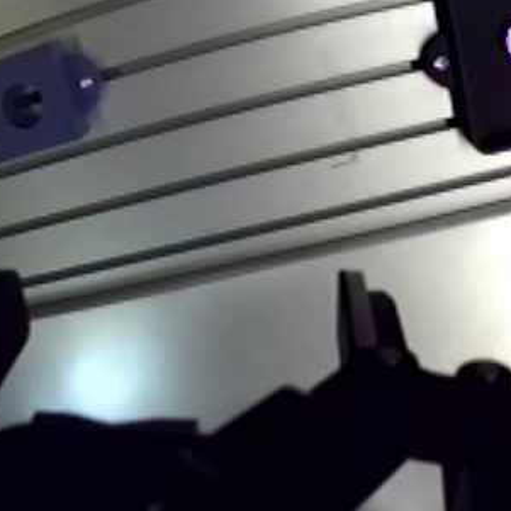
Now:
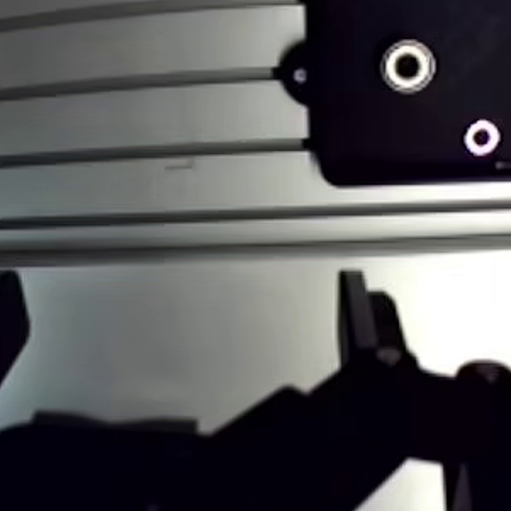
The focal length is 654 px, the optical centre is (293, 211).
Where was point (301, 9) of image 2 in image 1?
[429, 5]
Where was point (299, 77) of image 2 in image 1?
[439, 64]
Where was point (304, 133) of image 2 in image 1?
[449, 113]
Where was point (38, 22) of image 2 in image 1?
[186, 54]
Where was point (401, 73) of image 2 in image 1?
out of view
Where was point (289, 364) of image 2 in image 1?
[460, 323]
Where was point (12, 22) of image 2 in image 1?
[160, 58]
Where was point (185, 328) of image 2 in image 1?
hidden
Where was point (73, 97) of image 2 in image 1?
[234, 117]
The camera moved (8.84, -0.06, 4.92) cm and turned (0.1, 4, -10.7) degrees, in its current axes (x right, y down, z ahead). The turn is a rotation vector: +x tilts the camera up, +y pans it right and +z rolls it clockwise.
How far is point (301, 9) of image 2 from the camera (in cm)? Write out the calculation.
Match in image 1: (429, 5)
Lens distortion: too large to triangulate
Depth by eye ≈ 40.7 cm
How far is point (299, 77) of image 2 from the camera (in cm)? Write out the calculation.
Match in image 1: (439, 64)
Lens distortion: too large to triangulate
Depth by eye ≈ 41.6 cm
